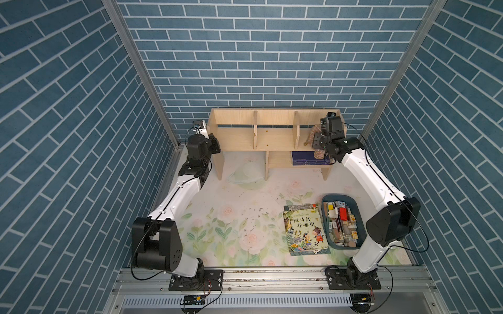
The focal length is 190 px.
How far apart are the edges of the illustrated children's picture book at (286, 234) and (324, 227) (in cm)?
17.8
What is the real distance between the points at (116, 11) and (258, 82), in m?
0.601
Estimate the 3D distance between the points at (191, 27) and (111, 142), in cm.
54.8
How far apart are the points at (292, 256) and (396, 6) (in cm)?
106.1
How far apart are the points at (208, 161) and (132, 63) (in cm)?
59.3
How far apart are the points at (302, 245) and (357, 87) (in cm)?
81.4
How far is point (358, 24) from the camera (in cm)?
77.0
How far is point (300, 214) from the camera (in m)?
0.913
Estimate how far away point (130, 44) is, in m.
0.799
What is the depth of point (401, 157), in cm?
90.9
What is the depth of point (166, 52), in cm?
84.8
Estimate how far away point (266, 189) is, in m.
1.025
